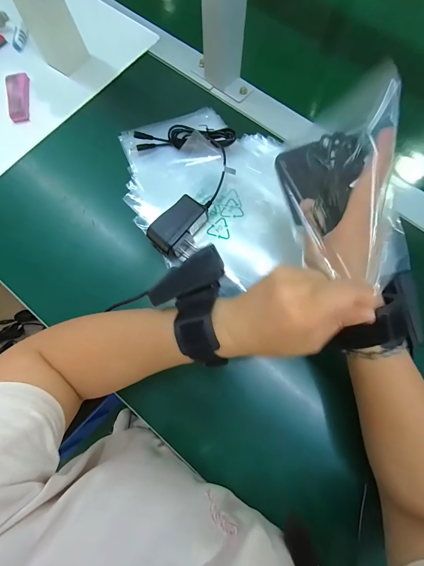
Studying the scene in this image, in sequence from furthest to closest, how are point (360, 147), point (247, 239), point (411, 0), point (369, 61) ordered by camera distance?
point (369, 61) → point (411, 0) → point (247, 239) → point (360, 147)

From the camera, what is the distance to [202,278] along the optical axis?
0.23m

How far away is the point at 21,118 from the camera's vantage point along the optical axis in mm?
410

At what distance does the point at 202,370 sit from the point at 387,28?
0.83m

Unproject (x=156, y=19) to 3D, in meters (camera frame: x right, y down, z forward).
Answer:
(-0.298, -1.411, 1.470)

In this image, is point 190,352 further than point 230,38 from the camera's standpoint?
No

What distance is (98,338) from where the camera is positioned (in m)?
0.27

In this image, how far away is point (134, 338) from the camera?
0.29 m

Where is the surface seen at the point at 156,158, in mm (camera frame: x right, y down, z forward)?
(-79, -177, 391)

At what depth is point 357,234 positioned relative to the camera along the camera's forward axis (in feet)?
0.69

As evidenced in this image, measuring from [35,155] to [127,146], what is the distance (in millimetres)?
147

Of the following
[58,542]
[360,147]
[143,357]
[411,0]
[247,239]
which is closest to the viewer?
[58,542]

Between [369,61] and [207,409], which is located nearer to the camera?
[207,409]

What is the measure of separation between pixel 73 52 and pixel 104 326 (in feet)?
1.44

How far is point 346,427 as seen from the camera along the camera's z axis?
1.040ft

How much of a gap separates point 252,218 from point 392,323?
0.20 m

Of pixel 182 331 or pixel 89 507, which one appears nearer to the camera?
pixel 89 507

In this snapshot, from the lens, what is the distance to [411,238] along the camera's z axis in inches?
18.35

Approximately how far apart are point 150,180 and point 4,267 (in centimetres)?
30.0

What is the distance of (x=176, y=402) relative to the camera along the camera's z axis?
12.29 inches

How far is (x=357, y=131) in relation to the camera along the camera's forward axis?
207mm

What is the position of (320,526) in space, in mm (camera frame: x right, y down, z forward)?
(114, 257, 290)

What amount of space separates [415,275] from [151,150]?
0.47 metres
